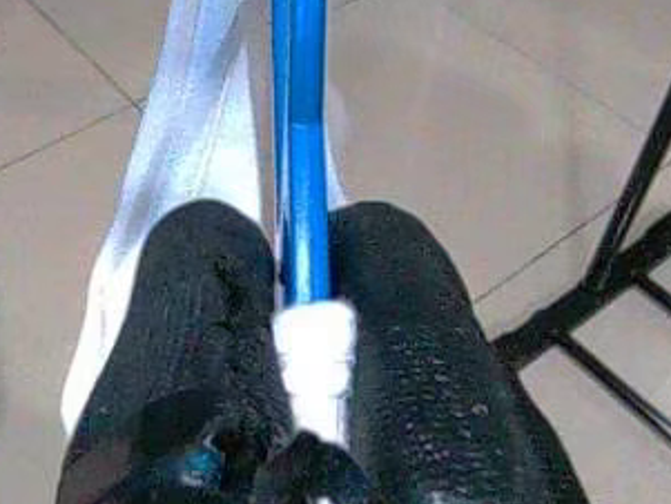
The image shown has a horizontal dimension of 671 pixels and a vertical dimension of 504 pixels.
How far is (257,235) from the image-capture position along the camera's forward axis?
0.086 meters

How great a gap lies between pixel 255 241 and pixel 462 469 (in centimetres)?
3.0

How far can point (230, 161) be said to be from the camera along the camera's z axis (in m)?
0.111

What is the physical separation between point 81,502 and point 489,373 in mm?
32

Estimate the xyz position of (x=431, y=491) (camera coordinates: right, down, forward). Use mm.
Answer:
(6, 16, 63)

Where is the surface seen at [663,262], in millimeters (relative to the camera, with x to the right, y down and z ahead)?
(390, 10, 1137)

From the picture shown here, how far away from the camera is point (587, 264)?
1.131 meters

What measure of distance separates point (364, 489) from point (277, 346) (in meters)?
0.015

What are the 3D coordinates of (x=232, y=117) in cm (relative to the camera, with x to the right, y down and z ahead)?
(-1.3, -1.7, 11.3)

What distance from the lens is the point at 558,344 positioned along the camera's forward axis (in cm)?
104.3

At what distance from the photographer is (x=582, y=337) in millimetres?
1061

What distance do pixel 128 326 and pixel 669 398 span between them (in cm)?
102.6

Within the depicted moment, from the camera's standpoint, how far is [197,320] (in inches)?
2.78

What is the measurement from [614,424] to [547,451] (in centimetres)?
97.7

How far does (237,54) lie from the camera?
0.120 metres

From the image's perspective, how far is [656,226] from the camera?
1.142 metres

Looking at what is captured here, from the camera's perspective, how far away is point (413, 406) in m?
0.068
